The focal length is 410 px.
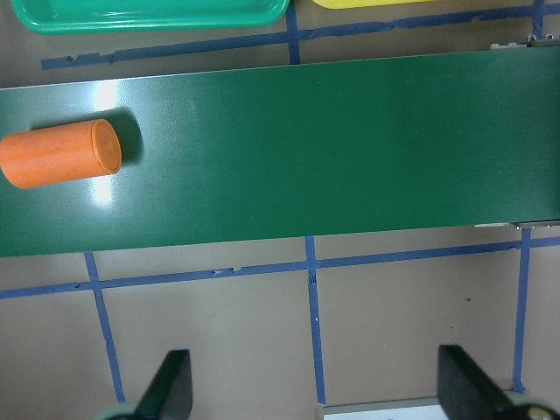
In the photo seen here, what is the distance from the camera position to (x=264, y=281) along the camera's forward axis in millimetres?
460

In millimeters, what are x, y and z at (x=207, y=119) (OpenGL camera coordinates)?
(-63, 77, -346)

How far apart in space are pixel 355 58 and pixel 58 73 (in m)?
0.295

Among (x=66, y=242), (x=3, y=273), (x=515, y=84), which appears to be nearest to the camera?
(x=515, y=84)

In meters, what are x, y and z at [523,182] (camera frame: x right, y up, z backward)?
(0.213, 0.024, -0.358)

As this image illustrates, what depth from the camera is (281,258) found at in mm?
454

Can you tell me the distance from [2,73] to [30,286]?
9.12 inches

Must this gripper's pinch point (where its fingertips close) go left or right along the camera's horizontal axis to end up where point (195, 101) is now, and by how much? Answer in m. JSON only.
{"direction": "left", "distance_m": 0.084}

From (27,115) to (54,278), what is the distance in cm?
19.7

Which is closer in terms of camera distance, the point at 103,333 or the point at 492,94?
the point at 492,94

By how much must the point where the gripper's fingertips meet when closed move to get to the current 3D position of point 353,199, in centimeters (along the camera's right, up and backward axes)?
(5.2, 6.7, -20.1)

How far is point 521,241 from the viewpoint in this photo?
1.472 feet

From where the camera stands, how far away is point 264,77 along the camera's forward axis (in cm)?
33.8

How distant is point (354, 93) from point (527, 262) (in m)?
0.288

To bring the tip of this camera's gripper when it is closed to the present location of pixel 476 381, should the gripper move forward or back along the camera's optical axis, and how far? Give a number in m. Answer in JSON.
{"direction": "back", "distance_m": 0.042}

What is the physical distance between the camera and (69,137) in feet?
1.071

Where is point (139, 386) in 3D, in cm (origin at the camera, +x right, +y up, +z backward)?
(-17.4, -21.5, -49.6)

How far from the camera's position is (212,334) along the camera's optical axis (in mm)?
478

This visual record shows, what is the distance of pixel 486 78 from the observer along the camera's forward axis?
1.107 ft

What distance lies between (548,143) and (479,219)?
0.086 metres

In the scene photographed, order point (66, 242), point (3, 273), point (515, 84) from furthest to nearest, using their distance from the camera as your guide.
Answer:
1. point (3, 273)
2. point (66, 242)
3. point (515, 84)

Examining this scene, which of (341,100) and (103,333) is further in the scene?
(103,333)

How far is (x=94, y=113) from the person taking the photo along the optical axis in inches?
13.68

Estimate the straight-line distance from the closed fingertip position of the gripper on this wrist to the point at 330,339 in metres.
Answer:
0.337

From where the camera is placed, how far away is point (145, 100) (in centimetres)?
34.4

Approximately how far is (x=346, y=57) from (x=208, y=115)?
0.153m

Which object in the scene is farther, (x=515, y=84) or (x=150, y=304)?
(x=150, y=304)
